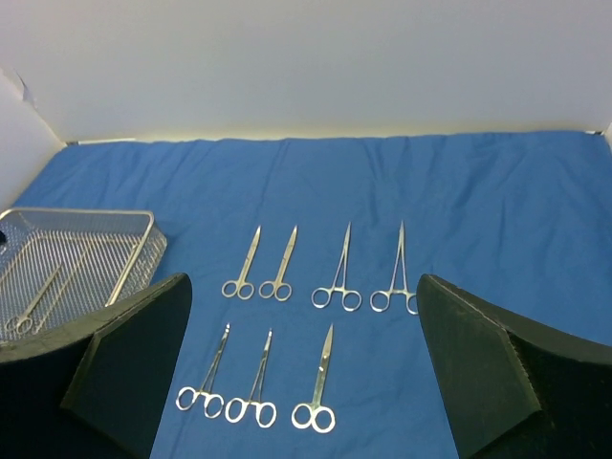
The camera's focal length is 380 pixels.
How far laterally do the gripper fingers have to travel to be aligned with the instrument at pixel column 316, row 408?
Right by 1.7cm.
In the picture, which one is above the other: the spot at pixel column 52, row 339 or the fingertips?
The fingertips.
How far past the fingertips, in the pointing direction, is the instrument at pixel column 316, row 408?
Approximately 4.6cm.
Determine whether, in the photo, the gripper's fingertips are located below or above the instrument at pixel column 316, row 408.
Above.
